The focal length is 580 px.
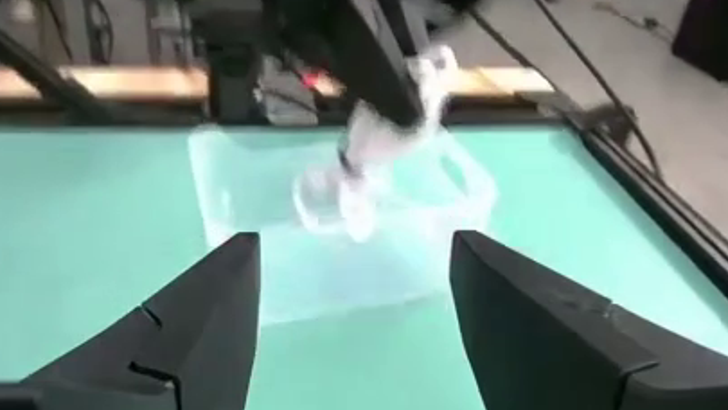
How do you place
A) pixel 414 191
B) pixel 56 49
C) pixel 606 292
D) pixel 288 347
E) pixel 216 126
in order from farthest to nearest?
pixel 56 49 → pixel 216 126 → pixel 414 191 → pixel 606 292 → pixel 288 347

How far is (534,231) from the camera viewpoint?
0.49m

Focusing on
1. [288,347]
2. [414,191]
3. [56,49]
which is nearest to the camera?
[288,347]

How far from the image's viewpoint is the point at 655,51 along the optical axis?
10.860 feet

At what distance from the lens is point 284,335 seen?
0.38 meters

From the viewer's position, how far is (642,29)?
3605 mm

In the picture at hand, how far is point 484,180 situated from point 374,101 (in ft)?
0.66

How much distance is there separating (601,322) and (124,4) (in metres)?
1.90

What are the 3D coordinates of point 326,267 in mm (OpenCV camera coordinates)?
(-25, 39, 373)

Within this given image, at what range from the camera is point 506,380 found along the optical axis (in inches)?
3.55

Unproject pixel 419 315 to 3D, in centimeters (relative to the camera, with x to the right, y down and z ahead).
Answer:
(3.6, 7.3, 40.3)

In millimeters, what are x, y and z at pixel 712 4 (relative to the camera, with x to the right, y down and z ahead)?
(1732, -1003, 3002)

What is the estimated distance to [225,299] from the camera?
78 mm

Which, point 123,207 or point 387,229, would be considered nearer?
point 387,229

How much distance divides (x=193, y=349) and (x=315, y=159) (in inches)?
17.20

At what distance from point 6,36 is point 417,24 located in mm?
446

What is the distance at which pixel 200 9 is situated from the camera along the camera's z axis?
22.1 centimetres

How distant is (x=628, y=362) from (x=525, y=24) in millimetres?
3570

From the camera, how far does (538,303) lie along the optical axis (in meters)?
0.08

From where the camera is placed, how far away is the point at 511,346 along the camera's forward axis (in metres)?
0.09

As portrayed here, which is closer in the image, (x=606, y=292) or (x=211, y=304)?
(x=211, y=304)

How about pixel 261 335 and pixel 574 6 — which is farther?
pixel 574 6

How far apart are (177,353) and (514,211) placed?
18.66 inches
